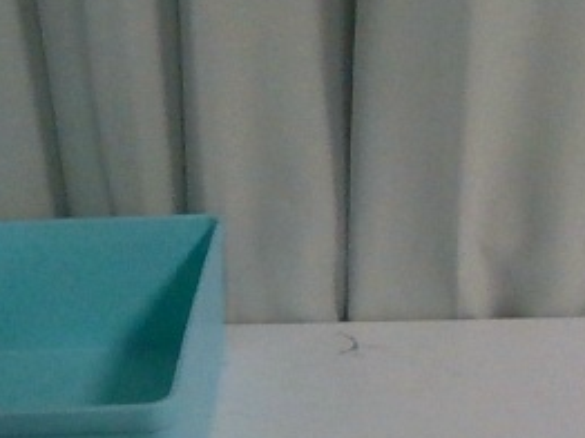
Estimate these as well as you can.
distance camera to the surface at x=264, y=45 (meters): 0.602
the surface at x=496, y=387 camera range (meters): 0.593
the surface at x=255, y=48 camera depth (meters): 0.602
